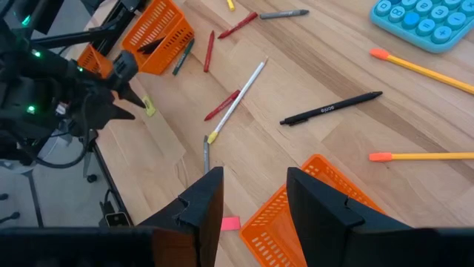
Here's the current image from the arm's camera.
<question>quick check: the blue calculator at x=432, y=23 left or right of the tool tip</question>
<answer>right</answer>
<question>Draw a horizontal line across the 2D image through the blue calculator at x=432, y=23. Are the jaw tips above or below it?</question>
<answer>below</answer>
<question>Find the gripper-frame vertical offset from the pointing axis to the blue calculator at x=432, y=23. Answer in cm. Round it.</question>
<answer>8 up</answer>
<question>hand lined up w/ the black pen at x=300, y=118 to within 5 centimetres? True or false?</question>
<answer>false</answer>
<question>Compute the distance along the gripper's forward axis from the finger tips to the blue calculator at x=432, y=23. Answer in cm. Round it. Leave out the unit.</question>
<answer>22</answer>
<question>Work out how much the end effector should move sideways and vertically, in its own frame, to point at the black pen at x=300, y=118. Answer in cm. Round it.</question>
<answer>9 right, then 5 down</answer>
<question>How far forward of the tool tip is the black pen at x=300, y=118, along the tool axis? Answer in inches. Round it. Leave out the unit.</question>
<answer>10</answer>
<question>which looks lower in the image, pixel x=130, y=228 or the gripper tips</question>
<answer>pixel x=130, y=228</answer>
